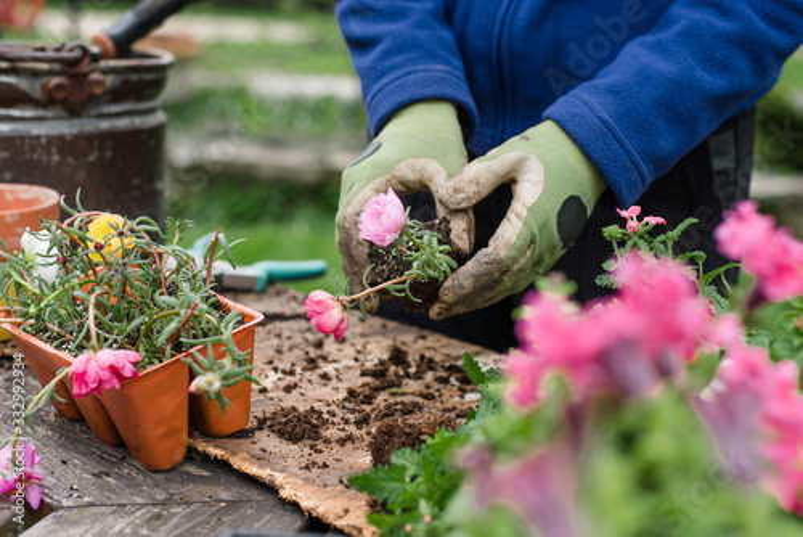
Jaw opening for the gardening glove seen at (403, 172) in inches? Roughly 4.3 in
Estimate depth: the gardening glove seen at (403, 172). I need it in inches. Roughly 39.8 in
